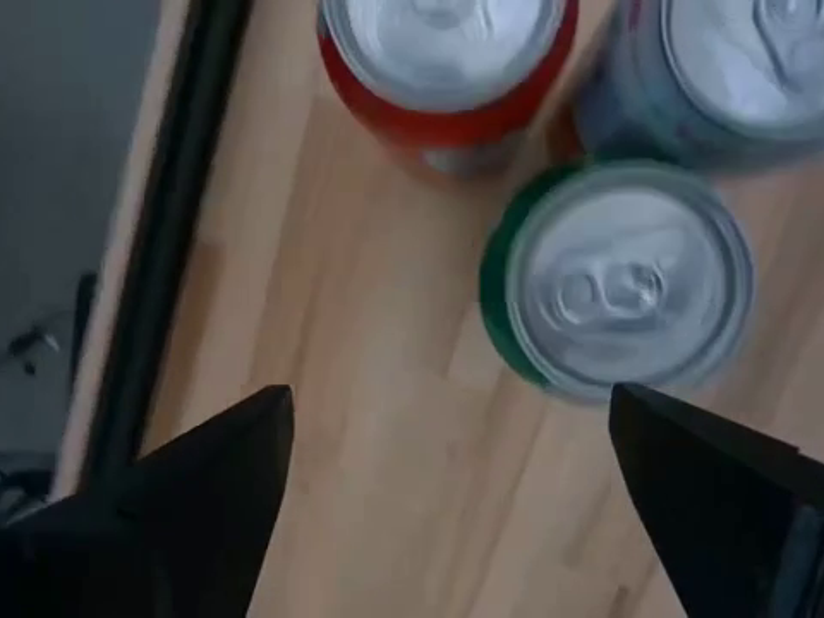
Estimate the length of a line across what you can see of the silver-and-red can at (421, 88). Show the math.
True size ≈ 5.1 cm
Edge pixels: (335, 88), (550, 88)
Size in pixels = 550 − 335 = 215 px
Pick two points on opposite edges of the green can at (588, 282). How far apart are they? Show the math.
True size ≈ 5.9 cm
Edge pixels: (481, 292), (753, 269)
Size in pixels = √((753 − 481)² + (292 − 269)²) = 273 px
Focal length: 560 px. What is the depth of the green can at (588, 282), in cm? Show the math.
Depth = focal length × true size ÷ size in pixels = 560 × 5.9 ÷ 273 = 12.1 cm
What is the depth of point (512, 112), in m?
0.13
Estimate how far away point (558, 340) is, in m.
0.13
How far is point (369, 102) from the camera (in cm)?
13.1
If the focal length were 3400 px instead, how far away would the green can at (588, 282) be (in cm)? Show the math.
Depth = focal length × true size ÷ size in pixels = 3400 × 5.9 ÷ 273 = 73.5 cm
